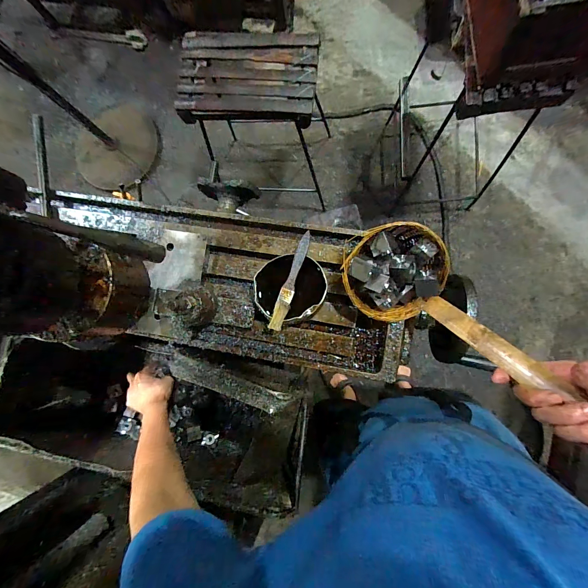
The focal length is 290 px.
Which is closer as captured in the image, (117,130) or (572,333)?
(572,333)

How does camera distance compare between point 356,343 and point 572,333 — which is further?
point 572,333

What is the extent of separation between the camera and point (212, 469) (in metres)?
0.594

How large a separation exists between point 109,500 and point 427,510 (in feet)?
1.674

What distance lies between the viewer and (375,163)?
1411mm

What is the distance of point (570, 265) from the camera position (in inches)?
49.43

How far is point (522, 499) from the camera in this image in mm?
245

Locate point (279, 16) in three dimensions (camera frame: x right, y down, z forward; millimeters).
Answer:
(-67, -1254, 1331)

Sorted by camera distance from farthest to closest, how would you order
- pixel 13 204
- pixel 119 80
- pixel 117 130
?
1. pixel 119 80
2. pixel 117 130
3. pixel 13 204

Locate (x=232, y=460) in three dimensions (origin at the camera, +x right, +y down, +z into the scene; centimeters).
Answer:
(-12.7, 34.4, 60.8)

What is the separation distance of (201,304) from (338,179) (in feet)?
4.072

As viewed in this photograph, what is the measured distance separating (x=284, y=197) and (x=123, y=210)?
98.5cm

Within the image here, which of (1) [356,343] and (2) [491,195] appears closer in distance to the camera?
(1) [356,343]

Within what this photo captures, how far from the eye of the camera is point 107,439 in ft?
2.352

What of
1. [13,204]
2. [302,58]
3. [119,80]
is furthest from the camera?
[119,80]

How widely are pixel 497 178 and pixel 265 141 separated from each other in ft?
3.508

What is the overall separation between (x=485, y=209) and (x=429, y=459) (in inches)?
51.22

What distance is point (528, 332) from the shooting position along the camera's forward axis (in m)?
1.252

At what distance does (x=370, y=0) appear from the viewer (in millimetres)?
1480

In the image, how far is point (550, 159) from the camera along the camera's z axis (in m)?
1.283

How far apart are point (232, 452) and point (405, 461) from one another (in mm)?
405

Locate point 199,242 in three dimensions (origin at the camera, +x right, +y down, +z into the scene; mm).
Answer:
(-160, -88, 499)

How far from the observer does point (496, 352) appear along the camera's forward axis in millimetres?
336
